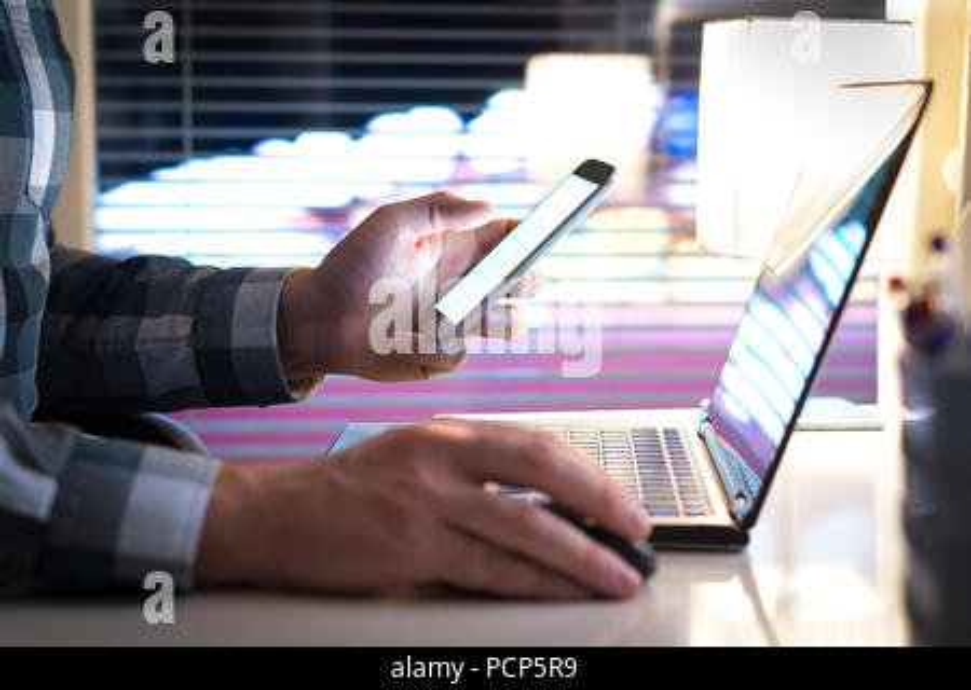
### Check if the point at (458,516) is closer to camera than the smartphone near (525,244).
yes

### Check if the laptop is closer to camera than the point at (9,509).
no

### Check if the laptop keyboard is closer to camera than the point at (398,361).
yes

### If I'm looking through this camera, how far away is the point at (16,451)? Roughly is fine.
68 centimeters

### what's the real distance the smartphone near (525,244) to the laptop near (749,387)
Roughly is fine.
16 centimeters

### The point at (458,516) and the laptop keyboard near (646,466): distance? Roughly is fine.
21 centimeters

